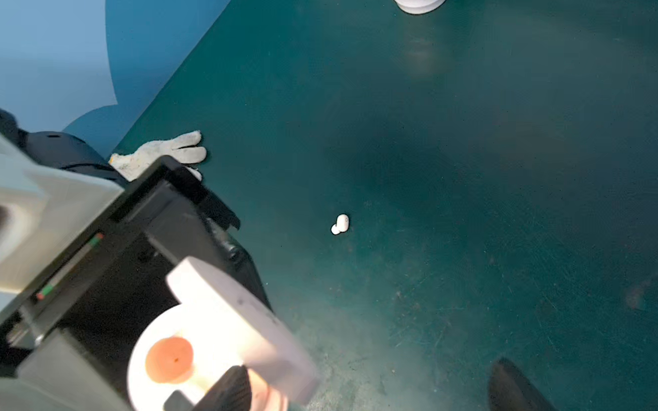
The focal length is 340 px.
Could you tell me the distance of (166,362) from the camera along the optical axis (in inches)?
4.80

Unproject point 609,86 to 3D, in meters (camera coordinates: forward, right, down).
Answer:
(0.373, 0.347, -0.136)

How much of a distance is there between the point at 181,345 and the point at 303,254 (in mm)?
343

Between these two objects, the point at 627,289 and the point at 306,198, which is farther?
the point at 306,198

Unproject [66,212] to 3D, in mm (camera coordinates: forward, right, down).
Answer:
(138, -98, 2)

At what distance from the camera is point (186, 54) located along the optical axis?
0.701 m

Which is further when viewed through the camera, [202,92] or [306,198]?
[202,92]

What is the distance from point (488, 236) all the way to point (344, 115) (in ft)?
0.867

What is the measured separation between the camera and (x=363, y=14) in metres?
0.553

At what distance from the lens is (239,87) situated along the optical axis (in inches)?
23.92

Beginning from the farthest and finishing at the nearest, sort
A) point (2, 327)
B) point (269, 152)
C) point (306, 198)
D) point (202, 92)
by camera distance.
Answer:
point (202, 92) > point (269, 152) > point (306, 198) > point (2, 327)

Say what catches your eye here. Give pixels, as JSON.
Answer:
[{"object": "pale glove", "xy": [158, 149]}]

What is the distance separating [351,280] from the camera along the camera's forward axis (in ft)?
1.411

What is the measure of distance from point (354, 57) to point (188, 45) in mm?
379

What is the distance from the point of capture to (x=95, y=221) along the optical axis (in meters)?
0.151

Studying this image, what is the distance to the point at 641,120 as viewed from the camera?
1.150ft

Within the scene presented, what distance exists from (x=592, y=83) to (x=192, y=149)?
0.601 meters

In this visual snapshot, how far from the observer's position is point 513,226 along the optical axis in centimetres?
37.4
